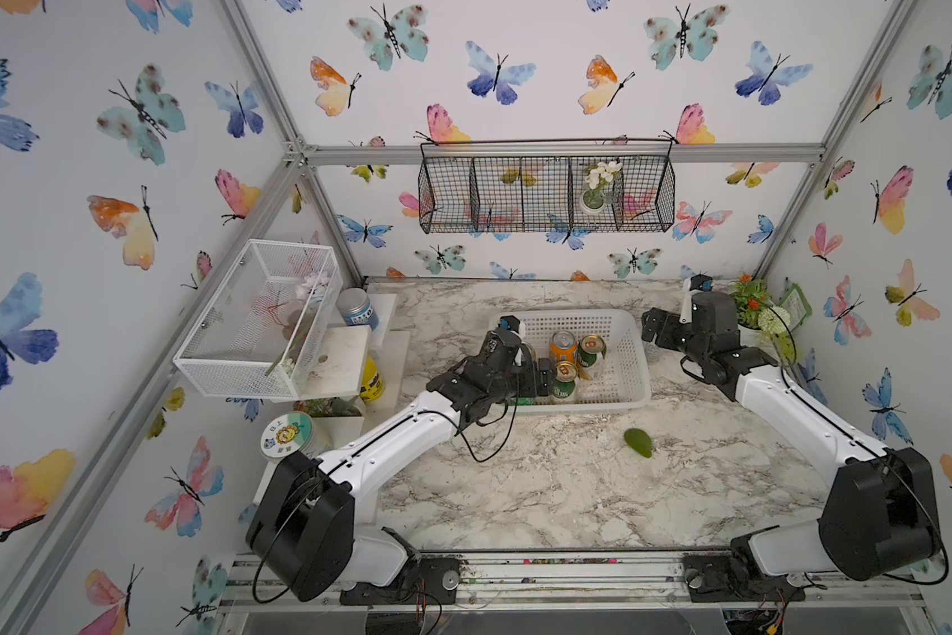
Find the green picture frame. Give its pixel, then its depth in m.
(796, 301), 1.104 m
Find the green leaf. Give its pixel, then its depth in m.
(641, 443), 0.911 m
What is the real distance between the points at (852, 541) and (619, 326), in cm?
63.2
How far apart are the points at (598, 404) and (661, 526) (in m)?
0.278
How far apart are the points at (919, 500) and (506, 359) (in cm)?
50.7
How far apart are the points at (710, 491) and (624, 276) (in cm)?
61.8
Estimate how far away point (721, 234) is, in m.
1.139
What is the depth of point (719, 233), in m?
1.138
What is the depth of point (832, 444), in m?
0.472
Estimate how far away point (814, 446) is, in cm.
48.9
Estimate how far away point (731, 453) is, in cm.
90.8
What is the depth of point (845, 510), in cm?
43.8
